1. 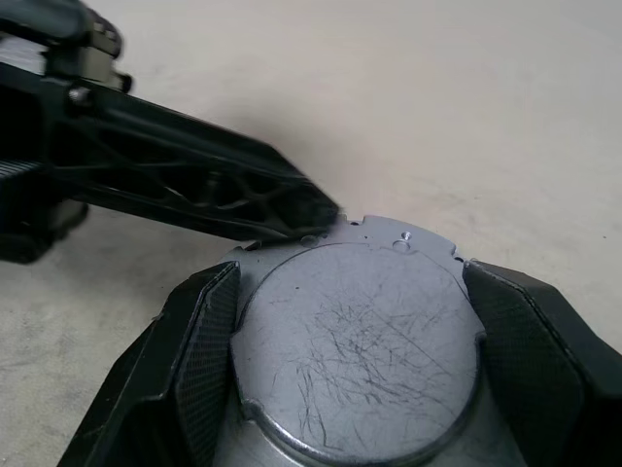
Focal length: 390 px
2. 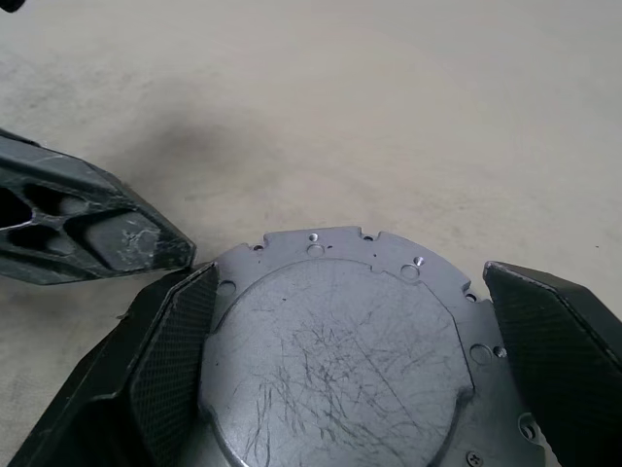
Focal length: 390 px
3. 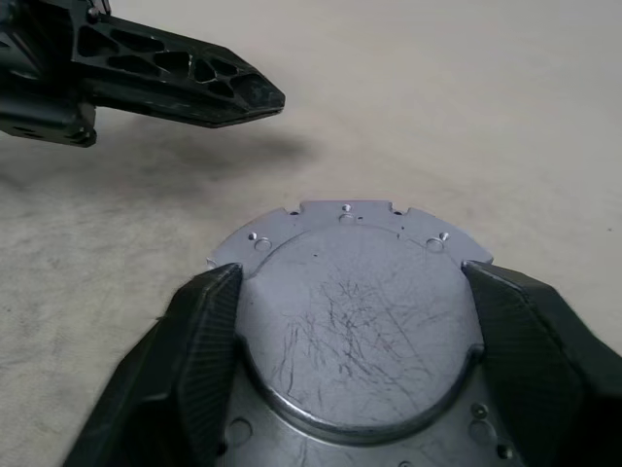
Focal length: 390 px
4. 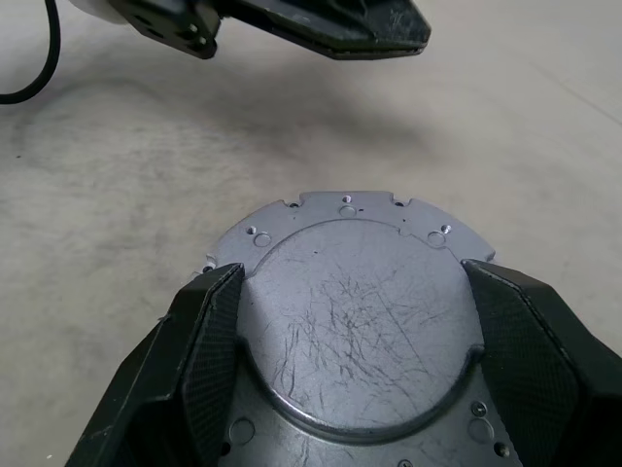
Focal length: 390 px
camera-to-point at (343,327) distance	0.093 m.
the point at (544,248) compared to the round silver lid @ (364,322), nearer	The round silver lid @ (364,322).
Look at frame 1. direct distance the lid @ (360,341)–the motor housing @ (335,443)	0.022 m.
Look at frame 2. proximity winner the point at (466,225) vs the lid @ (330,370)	The lid @ (330,370).
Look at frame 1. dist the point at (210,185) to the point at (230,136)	0.013 m.
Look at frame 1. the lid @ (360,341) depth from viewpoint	0.087 m.
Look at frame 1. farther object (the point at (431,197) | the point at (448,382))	The point at (431,197).
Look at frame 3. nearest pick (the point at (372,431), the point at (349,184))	The point at (372,431).
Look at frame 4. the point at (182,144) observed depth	0.167 m.
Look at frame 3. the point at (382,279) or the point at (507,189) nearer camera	The point at (382,279).
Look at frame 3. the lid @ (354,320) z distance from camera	0.093 m.
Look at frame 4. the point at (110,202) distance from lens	0.146 m.
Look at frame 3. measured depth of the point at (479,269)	0.095 m.
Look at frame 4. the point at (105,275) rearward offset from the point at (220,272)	0.033 m.
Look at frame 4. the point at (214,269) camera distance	0.095 m.
